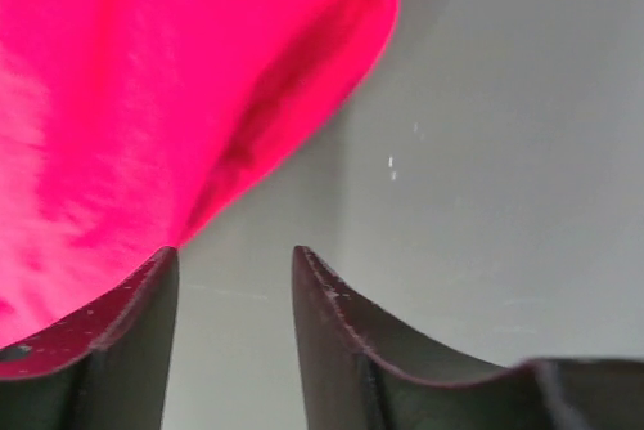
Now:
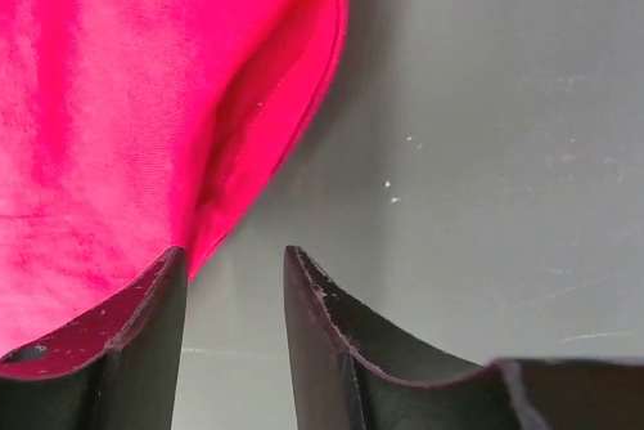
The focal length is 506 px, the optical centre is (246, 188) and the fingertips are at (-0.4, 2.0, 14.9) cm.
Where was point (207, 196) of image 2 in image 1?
[235, 153]
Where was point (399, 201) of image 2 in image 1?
[395, 179]
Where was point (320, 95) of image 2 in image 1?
[358, 87]
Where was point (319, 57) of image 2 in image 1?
[363, 52]
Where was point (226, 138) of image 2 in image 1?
[261, 104]
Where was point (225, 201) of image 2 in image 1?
[252, 159]
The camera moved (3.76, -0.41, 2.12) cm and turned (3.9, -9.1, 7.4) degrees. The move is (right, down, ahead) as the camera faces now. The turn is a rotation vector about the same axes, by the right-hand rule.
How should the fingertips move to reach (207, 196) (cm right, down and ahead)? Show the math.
Same point in image 1: (235, 153)
Lens distortion: small
Without the rotation = (235, 153) rotated by (-3.9, 9.1, -7.4) degrees = (313, 184)
Shift in x = 313 − 207 = 106 px
Pixels from centre = 313 − 246 = 67 px
Depth = (focal length × move right − pixels from centre × move ahead) ÷ shift = (506 × 3.76 − 67 × 2.12) ÷ 106 = (1902.56 − 142.04) ÷ 106 = 1760.52 ÷ 106 = 16.6 cm
Right of the camera = (x − centre x) × depth ÷ focal length = (207 − 246) × 16.6 ÷ 506 = -1.3 cm
Down from the camera = (y − centre y) × depth ÷ focal length = (196 − 188) × 16.6 ÷ 506 = 0.3 cm
From the fingertips = (right, down, depth) − fingertips = (-1.3, 0.3, 16.6) − (-0.4, 2.0, 14.9) = (-0.9, -1.7, 1.7) cm
Between the fingers? no
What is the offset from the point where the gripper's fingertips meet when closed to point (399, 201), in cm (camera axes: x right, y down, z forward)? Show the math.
Same point in image 1: (395, 179)
Lens distortion: small
Without the rotation = (395, 179) rotated by (-3.9, 9.1, -7.4) degrees = (487, 188)
Shift in x = 487 − 399 = 88 px
Pixels from centre = 487 − 246 = 241 px
Depth = (focal length × move right − pixels from centre × move ahead) ÷ shift = (506 × 3.76 − 241 × 2.12) ÷ 88 = (1902.56 − 510.92) ÷ 88 = 1391.64 ÷ 88 = 15.8 cm
Right of the camera = (x − centre x) × depth ÷ focal length = (399 − 246) × 15.8 ÷ 506 = 4.8 cm
Down from the camera = (y − centre y) × depth ÷ focal length = (201 − 188) × 15.8 ÷ 506 = 0.4 cm
From the fingertips = (right, down, depth) − fingertips = (4.8, 0.4, 15.8) − (-0.4, 2.0, 14.9) = (5.2, -1.6, 0.9) cm
Between the fingers? no
